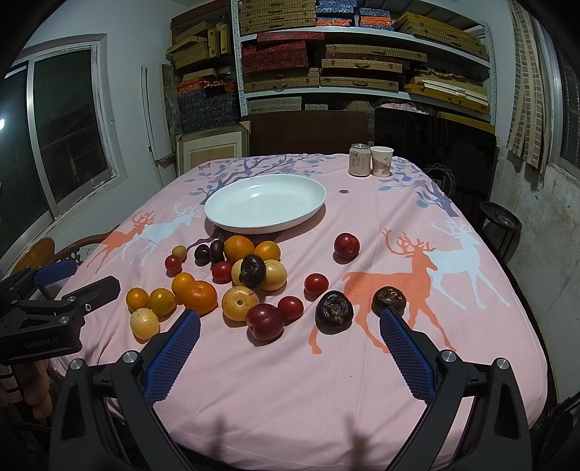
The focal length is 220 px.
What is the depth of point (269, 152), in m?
1.497
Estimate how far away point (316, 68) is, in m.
1.112
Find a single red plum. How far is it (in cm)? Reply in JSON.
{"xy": [346, 245], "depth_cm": 31.8}
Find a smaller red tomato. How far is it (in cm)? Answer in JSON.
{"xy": [290, 308], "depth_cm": 24.4}
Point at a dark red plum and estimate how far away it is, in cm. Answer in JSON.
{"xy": [265, 321], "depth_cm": 21.9}
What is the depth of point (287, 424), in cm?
15.2
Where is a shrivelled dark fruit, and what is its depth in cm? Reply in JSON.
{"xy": [253, 271], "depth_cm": 25.7}
